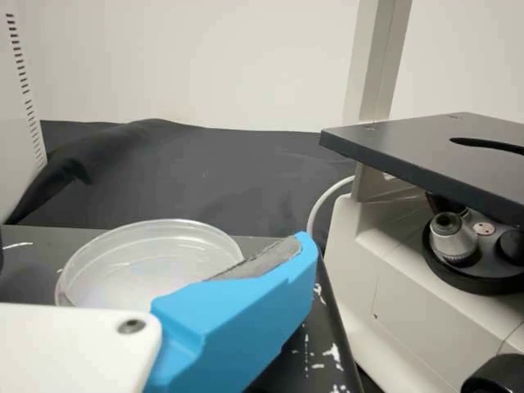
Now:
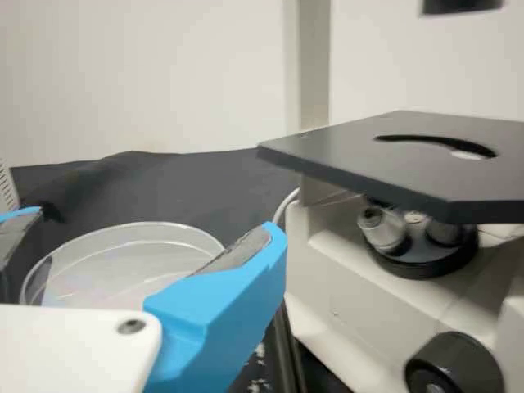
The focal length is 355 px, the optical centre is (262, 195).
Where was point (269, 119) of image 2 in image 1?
[300, 103]
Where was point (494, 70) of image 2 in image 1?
out of view
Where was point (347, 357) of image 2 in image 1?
[384, 360]
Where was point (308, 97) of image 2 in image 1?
[373, 87]
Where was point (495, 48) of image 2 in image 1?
out of view
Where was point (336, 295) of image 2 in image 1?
[380, 297]
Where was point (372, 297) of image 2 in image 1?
[426, 306]
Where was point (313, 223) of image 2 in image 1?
[363, 220]
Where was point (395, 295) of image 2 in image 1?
[455, 307]
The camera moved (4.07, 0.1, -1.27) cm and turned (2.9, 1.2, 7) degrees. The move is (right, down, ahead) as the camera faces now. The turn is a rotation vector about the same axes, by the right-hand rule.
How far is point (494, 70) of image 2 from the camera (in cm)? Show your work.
Same point in image 1: out of view, so can't triangulate
Estimated depth: about 84.7 cm
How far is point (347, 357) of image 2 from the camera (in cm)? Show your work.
Same point in image 1: (384, 360)
Lens distortion: small
With the camera's turn undone = (384, 360) rotated by (-2.9, -1.2, -7) degrees = (399, 365)
Parallax in x = 399 - 347 = 52 px
Pixels from centre = 399 - 262 = 137 px
Depth = (focal length * move right - pixels from centre * move ahead) / parallax = (355 * 4.07 - 137 * (-1.27)) / 52 = (1444.85 - (-173.99)) / 52 = 1618.84 / 52 = 31.1 cm
